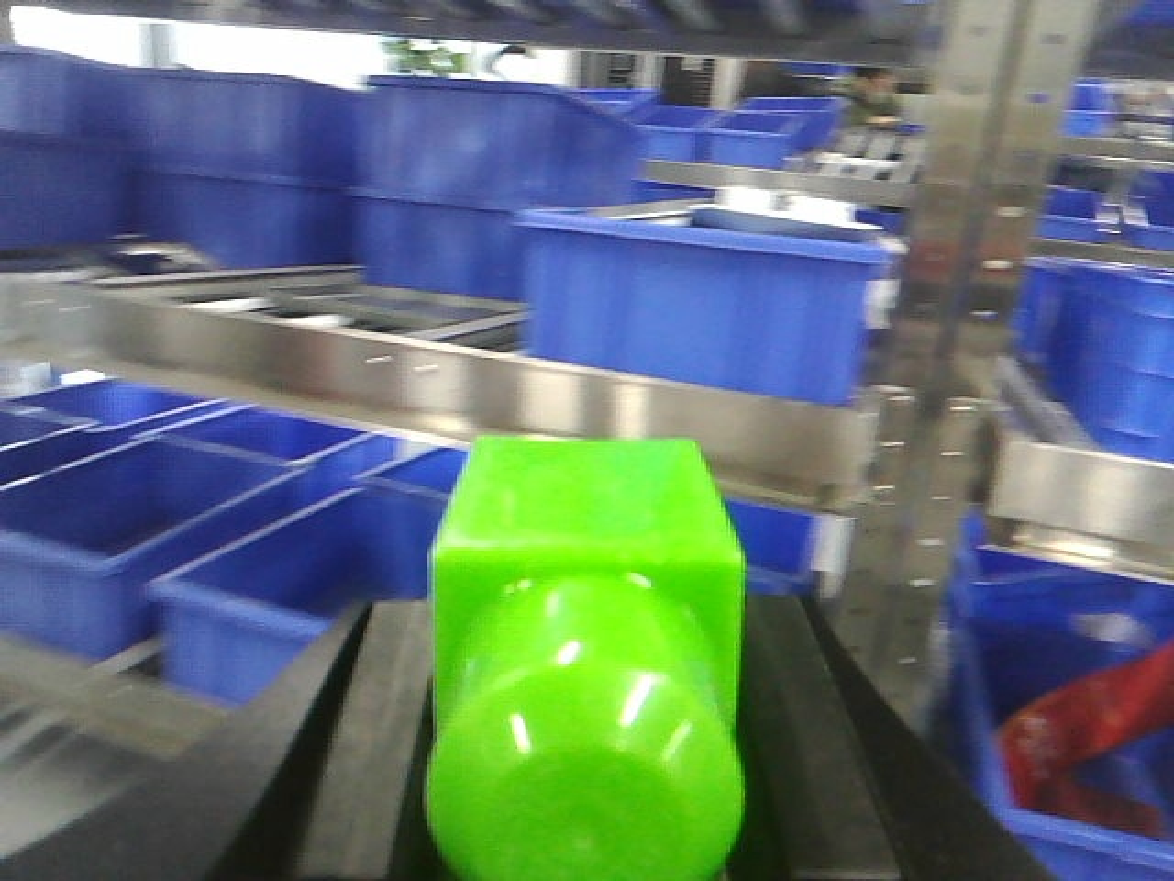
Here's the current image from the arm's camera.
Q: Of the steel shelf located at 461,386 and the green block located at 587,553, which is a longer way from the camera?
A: the steel shelf
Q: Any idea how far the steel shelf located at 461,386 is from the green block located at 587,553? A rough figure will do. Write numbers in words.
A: eighty-seven centimetres
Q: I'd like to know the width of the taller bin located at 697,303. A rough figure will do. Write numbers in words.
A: fifteen centimetres
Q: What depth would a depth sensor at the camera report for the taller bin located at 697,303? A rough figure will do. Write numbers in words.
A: eighty-nine centimetres
